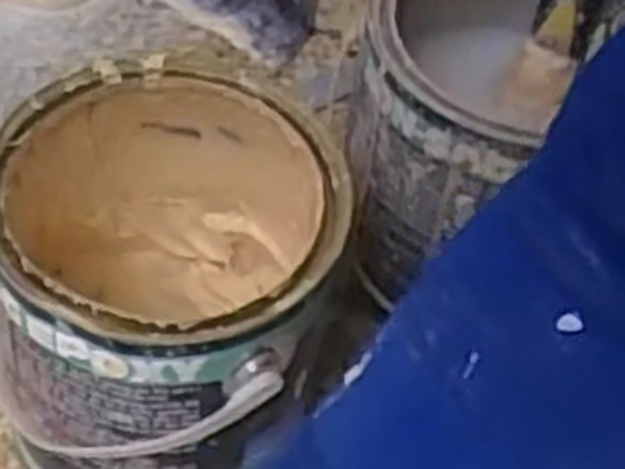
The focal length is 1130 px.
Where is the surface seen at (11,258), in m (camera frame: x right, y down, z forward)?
(-0.127, 0.010, 0.468)

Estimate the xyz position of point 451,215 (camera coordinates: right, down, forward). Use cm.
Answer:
(6.8, -1.1, 58.5)

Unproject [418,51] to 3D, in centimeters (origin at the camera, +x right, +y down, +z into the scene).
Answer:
(6.4, -11.3, 70.0)

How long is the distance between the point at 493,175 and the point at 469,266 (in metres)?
0.21

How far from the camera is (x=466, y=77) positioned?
0.71 metres

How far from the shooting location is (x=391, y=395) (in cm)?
34.2

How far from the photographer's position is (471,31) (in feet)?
2.27

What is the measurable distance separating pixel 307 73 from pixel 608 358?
0.53 m

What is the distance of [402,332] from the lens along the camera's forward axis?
34.9 cm

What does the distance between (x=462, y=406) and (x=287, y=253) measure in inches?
10.10

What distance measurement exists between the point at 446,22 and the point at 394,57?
0.12 m

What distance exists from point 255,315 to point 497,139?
5.94 inches

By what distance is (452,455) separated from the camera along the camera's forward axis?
13.10 inches

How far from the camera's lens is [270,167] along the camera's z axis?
22.97 inches

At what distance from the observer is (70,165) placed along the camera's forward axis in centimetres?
58.3

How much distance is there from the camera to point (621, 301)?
0.32 m

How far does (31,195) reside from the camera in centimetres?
58.6
